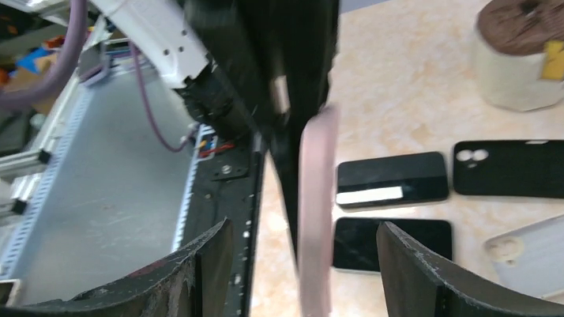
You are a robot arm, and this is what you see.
(1) How far does the camera sit from the yellow label? I need it in centimeters.
Solution: 36.8
(2) Determine whether the gripper is lined up with the pink phone case located at (321,132) to a tolerance of 5 cm. Yes or no?
Solution: Yes.
(3) Give me the fingertip distance to the black case located at (532,168). I need it in centimeters.
Solution: 37.4
(4) How much more forward travel do the fingers need to be level with the pink phone case located at (321,132)? I need it in centimeters.
Solution: 3.7
(5) You're trying to reach the yellow label. Move left or right?
Solution: right
